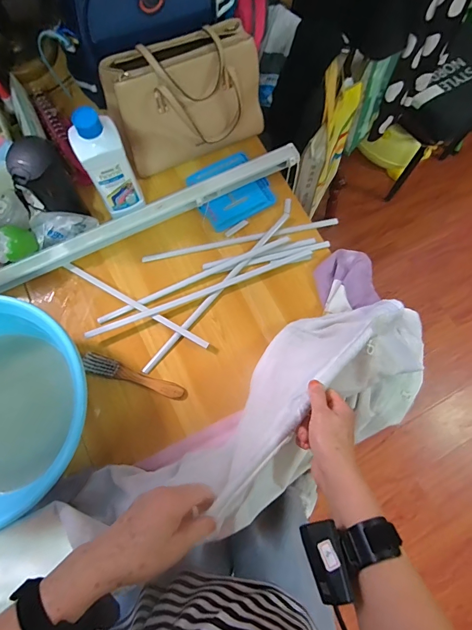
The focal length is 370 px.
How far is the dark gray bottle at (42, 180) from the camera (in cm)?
71.1
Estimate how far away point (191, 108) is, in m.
0.697
